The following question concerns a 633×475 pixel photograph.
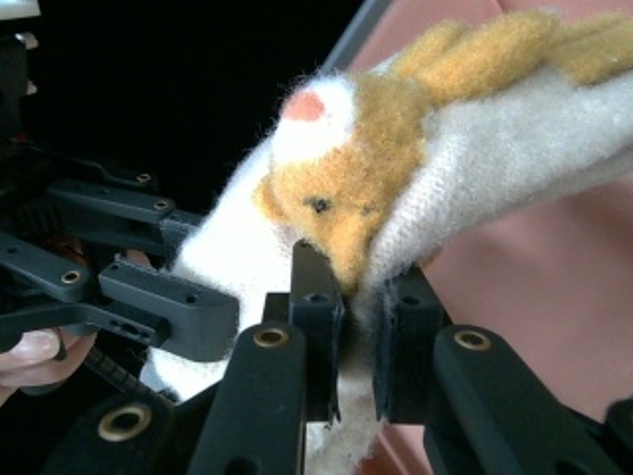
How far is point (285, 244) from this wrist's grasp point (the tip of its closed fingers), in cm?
1.5

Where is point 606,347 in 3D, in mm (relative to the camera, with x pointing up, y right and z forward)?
(-45, 120, 180)

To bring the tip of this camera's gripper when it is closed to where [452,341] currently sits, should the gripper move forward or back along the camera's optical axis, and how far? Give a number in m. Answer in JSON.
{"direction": "back", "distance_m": 0.042}

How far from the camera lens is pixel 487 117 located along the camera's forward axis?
9.5 centimetres

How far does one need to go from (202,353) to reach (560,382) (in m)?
0.153

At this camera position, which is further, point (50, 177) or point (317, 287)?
point (50, 177)

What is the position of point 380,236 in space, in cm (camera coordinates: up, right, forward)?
(0.0, 1.4, 9.6)

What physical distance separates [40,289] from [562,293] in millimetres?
208

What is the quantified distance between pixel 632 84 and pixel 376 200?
5.6 cm

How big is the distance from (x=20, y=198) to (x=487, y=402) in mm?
164

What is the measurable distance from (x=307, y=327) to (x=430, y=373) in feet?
0.078

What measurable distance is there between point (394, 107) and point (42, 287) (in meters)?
0.105

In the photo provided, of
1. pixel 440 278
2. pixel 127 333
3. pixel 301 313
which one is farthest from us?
pixel 440 278

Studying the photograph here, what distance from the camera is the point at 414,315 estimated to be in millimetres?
76

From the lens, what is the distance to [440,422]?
0.242 ft

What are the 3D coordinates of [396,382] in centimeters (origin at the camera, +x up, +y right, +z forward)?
(-2.7, 1.5, 8.0)

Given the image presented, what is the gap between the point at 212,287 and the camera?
0.447ft

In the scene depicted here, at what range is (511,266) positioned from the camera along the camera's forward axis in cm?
22.0

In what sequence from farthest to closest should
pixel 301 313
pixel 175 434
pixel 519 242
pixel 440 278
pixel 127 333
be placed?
pixel 440 278, pixel 519 242, pixel 127 333, pixel 301 313, pixel 175 434

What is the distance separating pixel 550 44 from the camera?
9.8 cm

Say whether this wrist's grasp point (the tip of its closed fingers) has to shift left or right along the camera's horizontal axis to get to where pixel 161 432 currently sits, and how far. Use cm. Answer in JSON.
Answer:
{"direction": "left", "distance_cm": 2.4}

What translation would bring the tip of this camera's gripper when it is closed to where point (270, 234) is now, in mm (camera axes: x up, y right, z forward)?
(7, -18, 4)

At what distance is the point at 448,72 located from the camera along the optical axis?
0.102m

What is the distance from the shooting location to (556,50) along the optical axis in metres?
0.097

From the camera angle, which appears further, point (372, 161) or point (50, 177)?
point (50, 177)

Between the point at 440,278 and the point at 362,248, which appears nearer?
the point at 362,248

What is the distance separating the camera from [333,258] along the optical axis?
10.0 cm
